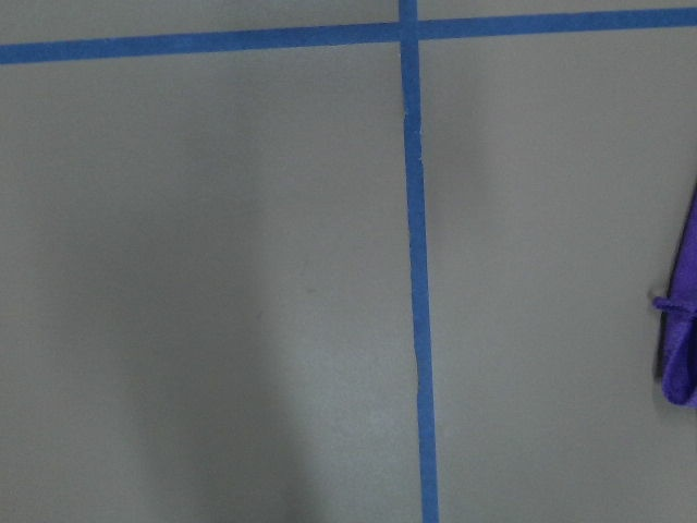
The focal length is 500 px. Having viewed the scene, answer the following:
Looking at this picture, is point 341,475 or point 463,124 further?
point 341,475

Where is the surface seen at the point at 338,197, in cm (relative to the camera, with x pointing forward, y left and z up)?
(28.2, 0.7, 3.5)

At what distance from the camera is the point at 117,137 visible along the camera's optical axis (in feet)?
0.897

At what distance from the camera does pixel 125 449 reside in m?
0.296

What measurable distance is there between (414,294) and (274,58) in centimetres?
15.2

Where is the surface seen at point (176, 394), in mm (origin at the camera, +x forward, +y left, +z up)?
(293, 101, -79)

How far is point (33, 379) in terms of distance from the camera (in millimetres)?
289

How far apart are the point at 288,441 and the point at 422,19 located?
0.252 metres

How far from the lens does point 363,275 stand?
0.289 m

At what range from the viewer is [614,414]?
0.306m

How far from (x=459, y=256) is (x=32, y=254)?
0.787ft

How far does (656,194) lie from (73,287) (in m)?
0.336

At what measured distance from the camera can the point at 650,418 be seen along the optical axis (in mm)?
308

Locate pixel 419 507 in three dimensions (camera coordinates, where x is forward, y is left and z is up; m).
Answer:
(0.309, -0.043, -0.152)

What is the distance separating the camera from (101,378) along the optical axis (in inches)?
11.43

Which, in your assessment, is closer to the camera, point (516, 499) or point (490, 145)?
point (490, 145)

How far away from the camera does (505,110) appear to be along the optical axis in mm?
280

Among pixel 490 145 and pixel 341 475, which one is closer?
pixel 490 145

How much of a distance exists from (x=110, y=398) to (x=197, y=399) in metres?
0.050

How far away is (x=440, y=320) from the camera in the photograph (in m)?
0.294

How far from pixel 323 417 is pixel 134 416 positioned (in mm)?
111
